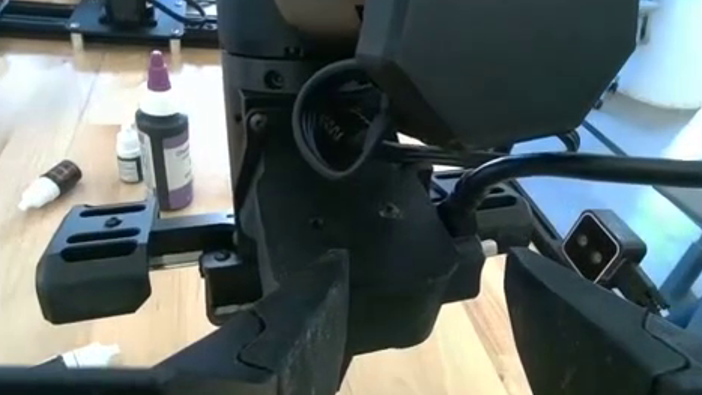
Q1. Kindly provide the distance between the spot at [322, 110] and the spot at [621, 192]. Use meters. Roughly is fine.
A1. 2.25

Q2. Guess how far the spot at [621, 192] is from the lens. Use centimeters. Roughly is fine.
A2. 206

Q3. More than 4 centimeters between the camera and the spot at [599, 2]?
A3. Yes.

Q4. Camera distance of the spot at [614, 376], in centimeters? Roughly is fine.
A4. 6

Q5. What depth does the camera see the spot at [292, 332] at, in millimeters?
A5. 69

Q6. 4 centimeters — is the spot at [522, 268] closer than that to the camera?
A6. No.

